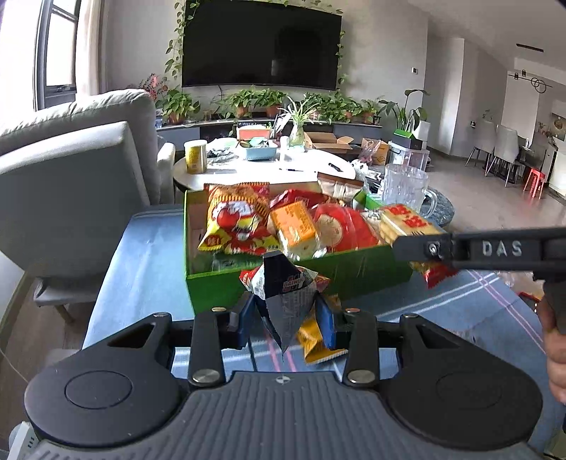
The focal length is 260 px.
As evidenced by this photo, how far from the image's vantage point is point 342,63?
244.4 cm

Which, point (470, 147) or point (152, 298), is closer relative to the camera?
point (152, 298)

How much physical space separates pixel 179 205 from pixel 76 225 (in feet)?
1.013

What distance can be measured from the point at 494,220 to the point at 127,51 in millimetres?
3771

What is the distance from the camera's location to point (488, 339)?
23.2cm

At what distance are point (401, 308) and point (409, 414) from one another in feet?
0.903

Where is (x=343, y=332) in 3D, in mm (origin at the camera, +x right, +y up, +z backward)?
(23, -36, -93)

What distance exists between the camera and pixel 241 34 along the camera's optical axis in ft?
6.448

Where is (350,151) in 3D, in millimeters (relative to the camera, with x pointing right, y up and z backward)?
(700, 869, -2548)

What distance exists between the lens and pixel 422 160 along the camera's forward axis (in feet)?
8.733

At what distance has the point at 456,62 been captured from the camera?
9.392 feet

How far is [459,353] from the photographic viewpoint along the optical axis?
0.198 feet

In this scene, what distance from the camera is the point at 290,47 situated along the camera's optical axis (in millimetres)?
2174

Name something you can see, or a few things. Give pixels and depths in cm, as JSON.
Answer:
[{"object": "orange-yellow packet", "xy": [313, 340], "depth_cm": 23.3}, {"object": "red round-print pack", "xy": [340, 226], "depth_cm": 33.5}, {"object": "crumpled dark-and-silver snack packet", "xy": [283, 293], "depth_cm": 13.1}, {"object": "green box", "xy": [219, 287], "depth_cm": 23.6}, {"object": "orange wrapped snack", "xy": [293, 224], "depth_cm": 30.5}]

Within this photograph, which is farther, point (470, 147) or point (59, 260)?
point (470, 147)

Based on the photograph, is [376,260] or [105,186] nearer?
[376,260]

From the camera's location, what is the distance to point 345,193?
410 mm

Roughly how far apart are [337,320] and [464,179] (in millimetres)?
3715
